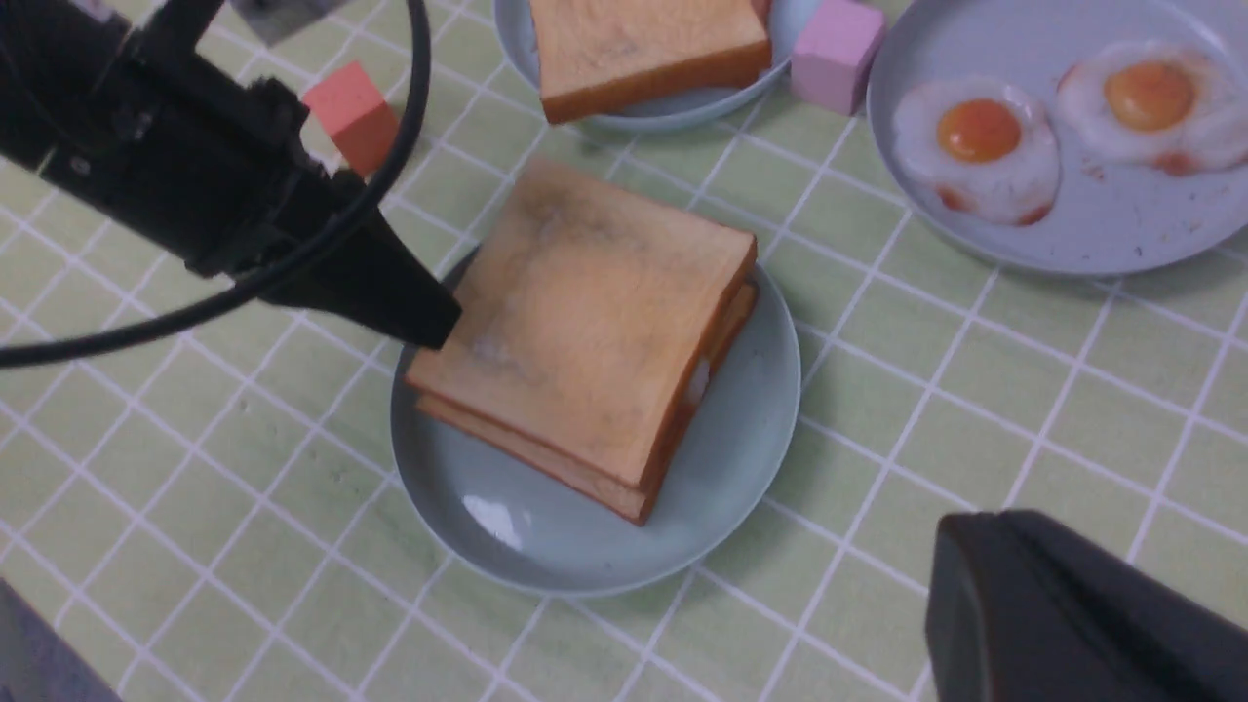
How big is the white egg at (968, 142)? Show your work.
Actual size ≈ 8.1 cm
Opposite edges: (894, 117), (1059, 173)
Apparent size = √((1059 - 894)² + (173 - 117)²) = 174 px
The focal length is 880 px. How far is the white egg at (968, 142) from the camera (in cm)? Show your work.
Depth = focal length · actual size / apparent size = 880 · 8.1 / 174 = 41.0 cm
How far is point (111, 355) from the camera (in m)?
0.46
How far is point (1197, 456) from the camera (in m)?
0.36
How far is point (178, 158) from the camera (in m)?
0.28
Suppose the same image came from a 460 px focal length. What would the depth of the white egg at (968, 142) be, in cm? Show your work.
Depth = focal length · actual size / apparent size = 460 · 8.1 / 174 = 21.4 cm
